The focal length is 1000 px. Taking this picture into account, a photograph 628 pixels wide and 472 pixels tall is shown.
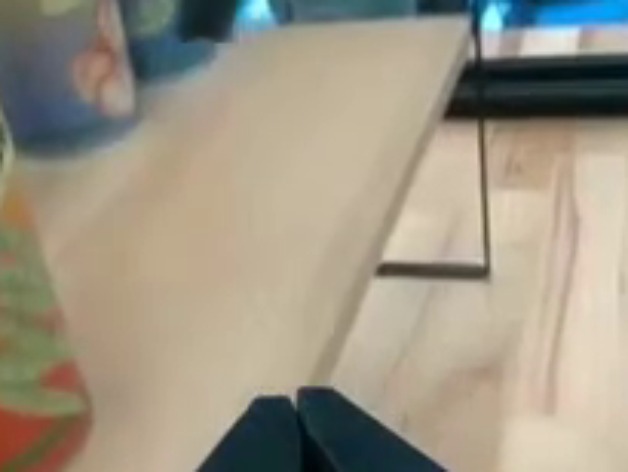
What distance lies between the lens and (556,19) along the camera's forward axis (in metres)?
2.82

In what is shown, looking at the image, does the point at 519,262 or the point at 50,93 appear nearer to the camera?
the point at 50,93

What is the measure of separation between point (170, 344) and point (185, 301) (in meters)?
0.02

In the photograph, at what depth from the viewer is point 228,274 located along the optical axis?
30.8 cm

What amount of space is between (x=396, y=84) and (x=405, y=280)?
170mm

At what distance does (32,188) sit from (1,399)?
7.10 inches

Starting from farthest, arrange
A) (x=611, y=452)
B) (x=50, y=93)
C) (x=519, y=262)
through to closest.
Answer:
(x=519, y=262) → (x=611, y=452) → (x=50, y=93)

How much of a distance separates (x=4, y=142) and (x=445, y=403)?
12.17 inches

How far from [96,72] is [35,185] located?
54 mm

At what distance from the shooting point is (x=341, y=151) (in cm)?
37.4

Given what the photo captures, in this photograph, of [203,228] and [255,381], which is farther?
[203,228]

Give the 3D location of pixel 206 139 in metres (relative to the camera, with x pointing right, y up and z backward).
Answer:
(-0.044, 0.038, -0.398)

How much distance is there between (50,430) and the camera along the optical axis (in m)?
0.23

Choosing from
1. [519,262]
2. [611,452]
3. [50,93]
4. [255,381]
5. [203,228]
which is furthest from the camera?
[519,262]

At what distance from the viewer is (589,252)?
57.3cm

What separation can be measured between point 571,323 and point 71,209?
0.27 meters

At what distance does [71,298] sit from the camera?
0.30m

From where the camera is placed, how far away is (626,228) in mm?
592

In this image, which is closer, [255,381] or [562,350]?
[255,381]

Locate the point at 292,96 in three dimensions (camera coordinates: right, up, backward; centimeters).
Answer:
(-1.0, 5.9, -42.6)

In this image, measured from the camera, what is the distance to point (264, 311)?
0.29m

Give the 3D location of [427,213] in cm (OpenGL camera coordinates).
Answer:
(6.8, 1.4, -63.2)

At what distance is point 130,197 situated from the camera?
361 millimetres
